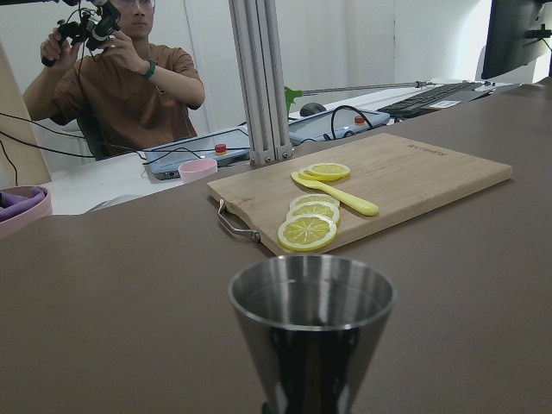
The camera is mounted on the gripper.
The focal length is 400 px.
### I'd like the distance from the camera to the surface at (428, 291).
33.3 cm.

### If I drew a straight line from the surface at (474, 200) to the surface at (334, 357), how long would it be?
42.7 cm.

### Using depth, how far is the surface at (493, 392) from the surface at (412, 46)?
248.6 cm.

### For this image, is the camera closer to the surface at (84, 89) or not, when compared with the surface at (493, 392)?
Nope.

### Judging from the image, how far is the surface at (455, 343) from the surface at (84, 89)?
147.3 cm.

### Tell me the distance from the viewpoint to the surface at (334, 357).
10.4 cm.

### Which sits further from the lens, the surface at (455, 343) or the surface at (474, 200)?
The surface at (474, 200).

